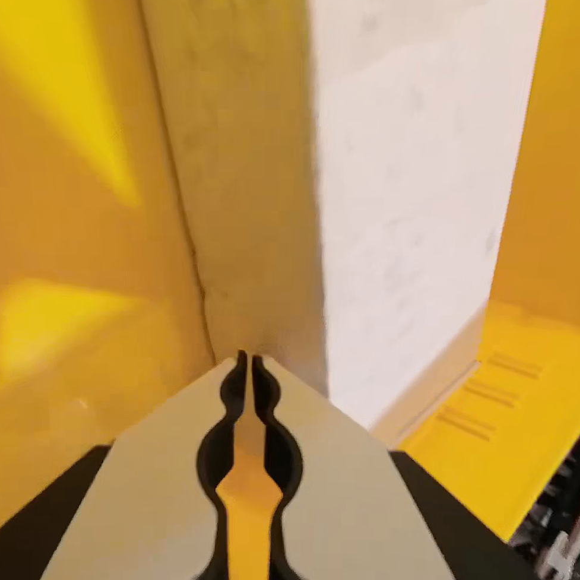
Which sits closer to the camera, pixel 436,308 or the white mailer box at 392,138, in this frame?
The white mailer box at 392,138.
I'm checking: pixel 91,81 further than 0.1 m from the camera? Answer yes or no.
Yes.
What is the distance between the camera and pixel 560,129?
23.0 cm.
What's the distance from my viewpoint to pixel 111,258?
13.7 cm.
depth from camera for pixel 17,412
12.3 cm.
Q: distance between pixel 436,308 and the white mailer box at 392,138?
6.7 cm.
